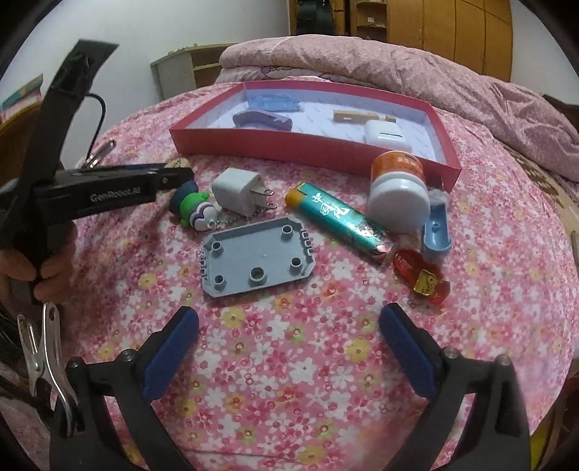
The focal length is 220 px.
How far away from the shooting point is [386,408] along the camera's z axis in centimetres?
8.0

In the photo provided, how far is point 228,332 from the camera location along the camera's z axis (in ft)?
0.364

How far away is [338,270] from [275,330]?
4.9cm

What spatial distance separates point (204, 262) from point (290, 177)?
95 millimetres

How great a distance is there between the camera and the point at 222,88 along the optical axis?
0.474 metres

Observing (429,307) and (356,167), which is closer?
(429,307)

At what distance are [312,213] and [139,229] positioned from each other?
14.4 cm

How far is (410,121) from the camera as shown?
23.6 centimetres

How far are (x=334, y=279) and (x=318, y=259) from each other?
16 mm

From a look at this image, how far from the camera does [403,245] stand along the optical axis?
0.131 meters

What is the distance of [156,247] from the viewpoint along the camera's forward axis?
0.483ft

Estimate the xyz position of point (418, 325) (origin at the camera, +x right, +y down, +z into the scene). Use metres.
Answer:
(0.071, 0.045, 0.102)

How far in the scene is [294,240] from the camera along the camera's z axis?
138mm

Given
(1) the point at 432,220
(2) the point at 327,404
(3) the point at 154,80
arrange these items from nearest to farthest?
(2) the point at 327,404 < (1) the point at 432,220 < (3) the point at 154,80

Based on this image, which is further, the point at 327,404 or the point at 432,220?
the point at 432,220

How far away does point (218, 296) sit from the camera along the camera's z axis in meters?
0.118

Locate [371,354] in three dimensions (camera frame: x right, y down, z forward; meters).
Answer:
(0.041, 0.057, 0.098)

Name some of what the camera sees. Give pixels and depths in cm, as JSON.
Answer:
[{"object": "grey plate", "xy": [255, 261], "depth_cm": 13.2}, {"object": "tray wall", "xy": [308, 150], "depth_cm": 16.7}, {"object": "red charm", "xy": [422, 277], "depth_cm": 10.7}, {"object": "blue scoop", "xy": [438, 234], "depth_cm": 13.0}, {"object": "bottle", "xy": [398, 192], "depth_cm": 11.4}, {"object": "teal lighter", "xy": [338, 221], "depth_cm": 13.5}]
